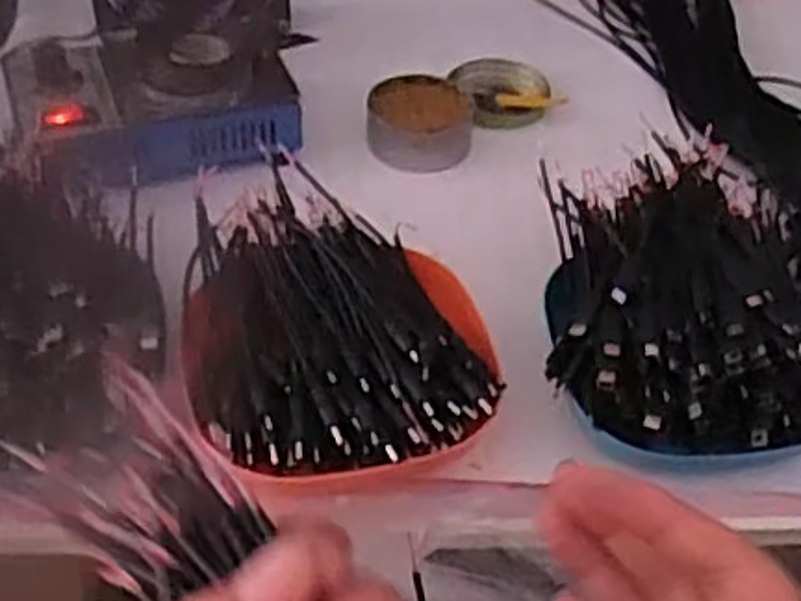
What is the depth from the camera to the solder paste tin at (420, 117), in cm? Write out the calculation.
Opposite edges: (366, 124), (473, 124)
Real size across the line of sight ≈ 6.6 cm
Size in the image = 473 - 366 = 107 px
Focal length ≈ 1040 px
Depth = focal length · real size / size in the image = 1040 · 6.6 / 107 = 64.1 cm
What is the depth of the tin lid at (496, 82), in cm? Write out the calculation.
Opposite edges: (450, 81), (549, 82)
Real size across the line of sight ≈ 6.5 cm
Size in the image = √((549 - 450)² + (82 - 81)²) = 99 px
Depth = focal length · real size / size in the image = 1040 · 6.5 / 99 = 68.3 cm
